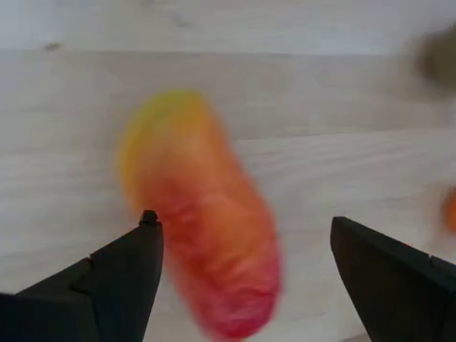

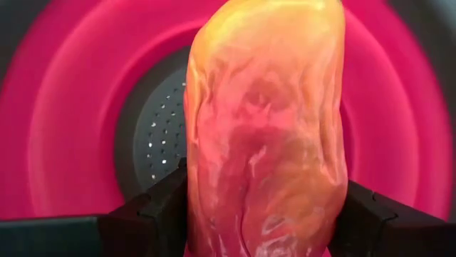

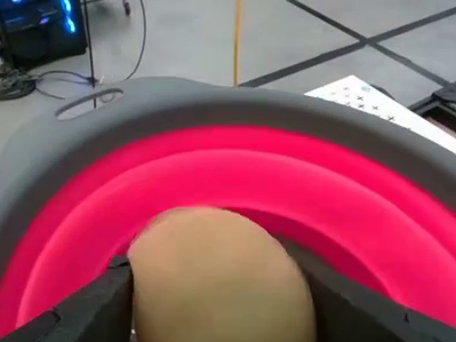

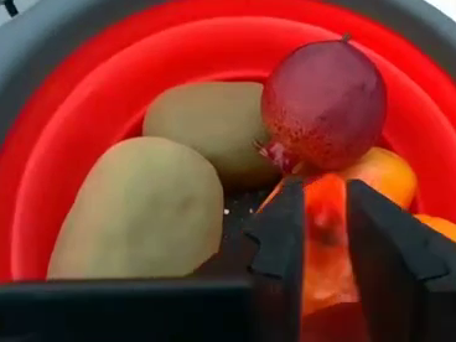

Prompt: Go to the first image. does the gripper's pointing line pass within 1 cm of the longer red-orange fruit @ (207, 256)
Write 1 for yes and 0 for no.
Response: 0

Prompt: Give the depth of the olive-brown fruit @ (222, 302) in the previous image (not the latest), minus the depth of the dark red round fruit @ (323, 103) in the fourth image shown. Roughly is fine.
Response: -5 cm

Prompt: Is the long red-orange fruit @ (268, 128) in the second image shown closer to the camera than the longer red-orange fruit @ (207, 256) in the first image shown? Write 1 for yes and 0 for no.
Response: 1

